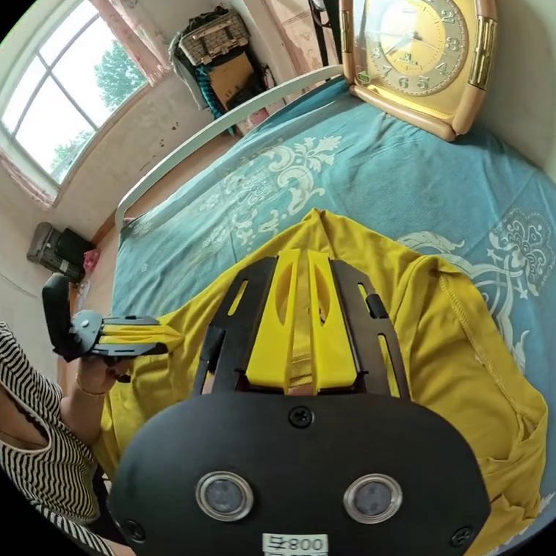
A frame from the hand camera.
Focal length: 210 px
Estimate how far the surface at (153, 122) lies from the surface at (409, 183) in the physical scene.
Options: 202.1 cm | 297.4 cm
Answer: 297.4 cm
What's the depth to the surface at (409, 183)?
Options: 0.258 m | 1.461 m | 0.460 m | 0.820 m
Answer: 0.258 m
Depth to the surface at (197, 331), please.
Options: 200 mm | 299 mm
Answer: 299 mm
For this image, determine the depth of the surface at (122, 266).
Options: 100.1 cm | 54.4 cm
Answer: 54.4 cm
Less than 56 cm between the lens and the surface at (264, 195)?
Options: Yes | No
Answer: Yes
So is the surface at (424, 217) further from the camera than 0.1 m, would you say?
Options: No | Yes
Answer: Yes
